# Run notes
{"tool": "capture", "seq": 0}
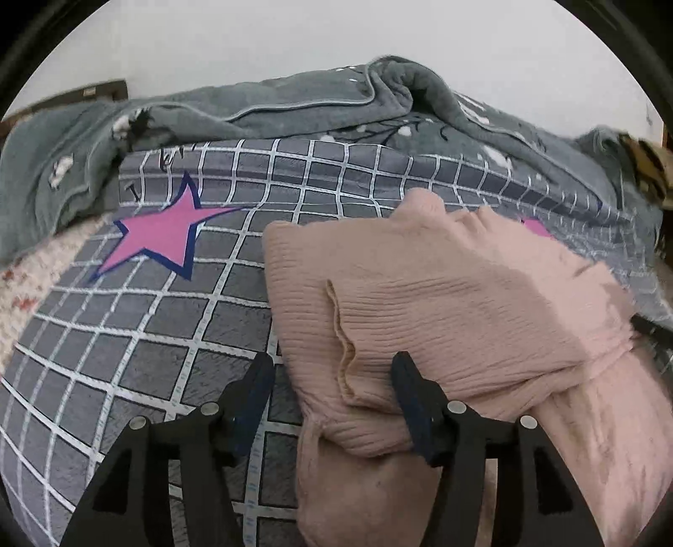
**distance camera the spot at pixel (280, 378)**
11.9 cm.

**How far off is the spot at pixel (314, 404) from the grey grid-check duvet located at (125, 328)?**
13.1 cm.

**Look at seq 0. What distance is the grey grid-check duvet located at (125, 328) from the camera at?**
12.6 cm.

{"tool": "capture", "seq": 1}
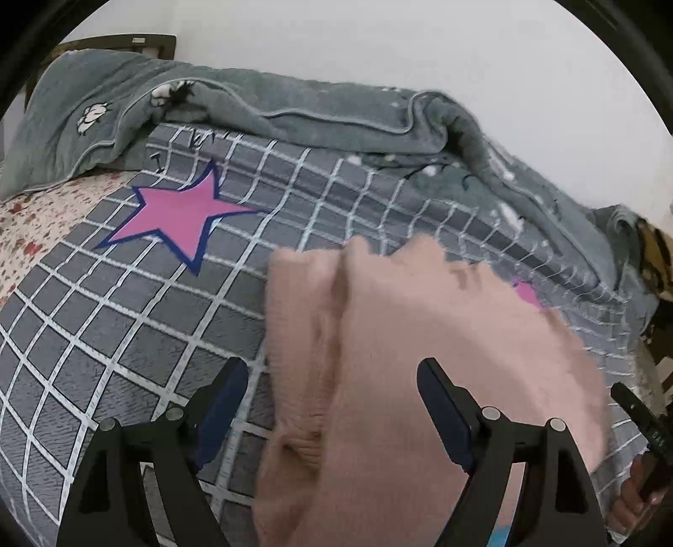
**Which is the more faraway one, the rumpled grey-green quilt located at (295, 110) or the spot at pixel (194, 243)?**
The rumpled grey-green quilt located at (295, 110).

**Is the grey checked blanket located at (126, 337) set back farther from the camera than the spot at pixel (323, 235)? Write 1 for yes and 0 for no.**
0

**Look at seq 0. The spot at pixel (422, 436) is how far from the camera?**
7.1 cm.

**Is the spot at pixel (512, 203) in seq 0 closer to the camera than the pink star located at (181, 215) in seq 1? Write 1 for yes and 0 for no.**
0

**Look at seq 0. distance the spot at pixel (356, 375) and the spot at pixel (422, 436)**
3.9 cm.

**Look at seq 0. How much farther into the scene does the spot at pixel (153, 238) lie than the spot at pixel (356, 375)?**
9.7 cm.

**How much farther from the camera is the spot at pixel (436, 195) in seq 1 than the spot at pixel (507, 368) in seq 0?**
22.2 cm.

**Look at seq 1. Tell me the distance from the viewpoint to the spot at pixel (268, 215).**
25.8 cm.

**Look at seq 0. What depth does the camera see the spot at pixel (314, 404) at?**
9.7 cm.

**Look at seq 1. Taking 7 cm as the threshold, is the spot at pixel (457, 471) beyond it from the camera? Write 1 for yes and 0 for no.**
1

